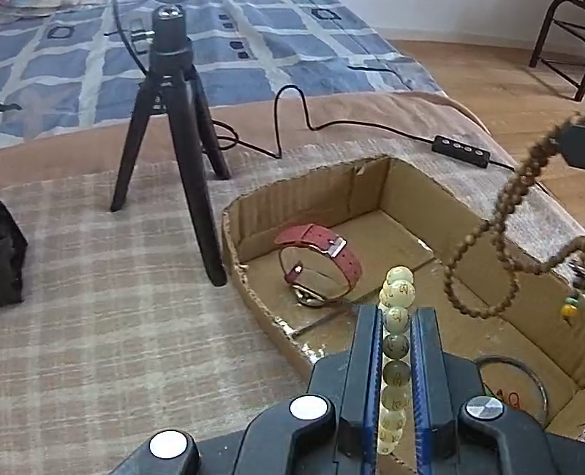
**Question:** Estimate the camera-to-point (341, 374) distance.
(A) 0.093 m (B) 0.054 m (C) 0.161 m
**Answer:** (A) 0.093 m

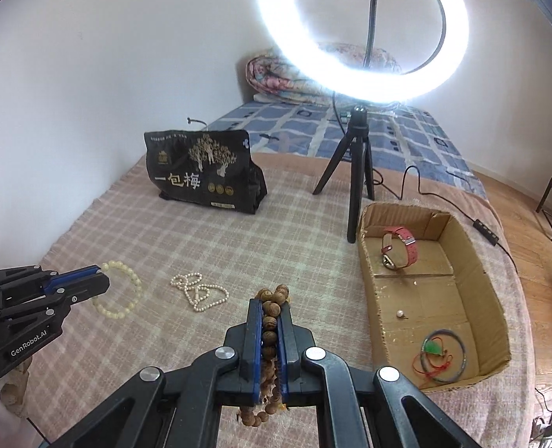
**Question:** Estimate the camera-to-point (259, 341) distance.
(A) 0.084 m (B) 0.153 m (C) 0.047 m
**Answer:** (A) 0.084 m

